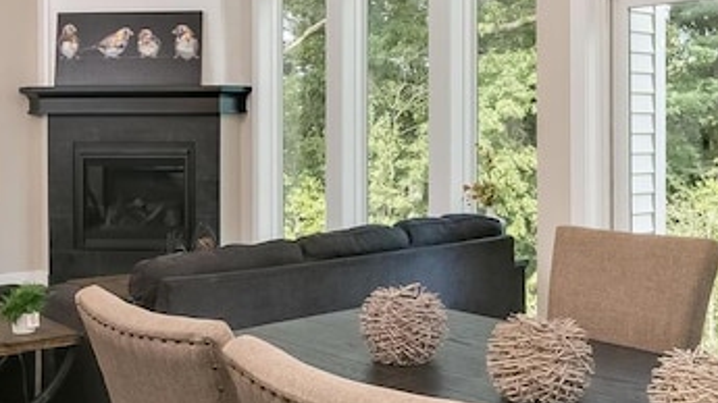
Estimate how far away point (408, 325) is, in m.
2.166
